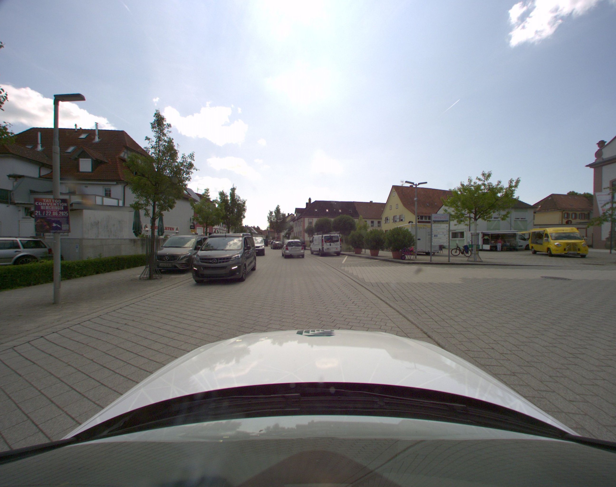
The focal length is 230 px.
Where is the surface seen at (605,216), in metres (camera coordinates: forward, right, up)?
(14.17, 18.02, 1.55)

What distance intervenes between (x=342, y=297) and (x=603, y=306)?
5818mm

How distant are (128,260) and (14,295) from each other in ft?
21.0

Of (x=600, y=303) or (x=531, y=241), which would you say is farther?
(x=531, y=241)

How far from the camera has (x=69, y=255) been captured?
1154 cm

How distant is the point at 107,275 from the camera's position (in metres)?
10.4

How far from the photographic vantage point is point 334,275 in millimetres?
10146

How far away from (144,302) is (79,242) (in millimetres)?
8109

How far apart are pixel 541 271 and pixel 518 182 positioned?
4.97m

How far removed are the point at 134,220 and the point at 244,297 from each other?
17.2 m

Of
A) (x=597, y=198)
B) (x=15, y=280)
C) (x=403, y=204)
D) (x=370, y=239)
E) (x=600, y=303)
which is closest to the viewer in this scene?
(x=600, y=303)

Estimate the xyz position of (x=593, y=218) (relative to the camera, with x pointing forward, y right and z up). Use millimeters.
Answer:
(14982, 18253, 1507)

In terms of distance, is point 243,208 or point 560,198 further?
point 560,198

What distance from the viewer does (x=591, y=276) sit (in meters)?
9.06

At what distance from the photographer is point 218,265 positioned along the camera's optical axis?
345 inches

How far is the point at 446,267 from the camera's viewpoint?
12.2m

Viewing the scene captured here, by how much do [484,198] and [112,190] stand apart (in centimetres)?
3200

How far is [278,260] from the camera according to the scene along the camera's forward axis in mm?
18364

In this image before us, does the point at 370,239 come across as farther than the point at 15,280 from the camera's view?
Yes

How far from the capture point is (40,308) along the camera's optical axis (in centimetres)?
556

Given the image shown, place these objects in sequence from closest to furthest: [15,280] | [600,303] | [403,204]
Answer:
[600,303] → [15,280] → [403,204]

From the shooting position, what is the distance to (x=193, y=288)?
8.12m

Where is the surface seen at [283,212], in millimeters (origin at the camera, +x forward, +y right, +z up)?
(59544, -7383, 7509)
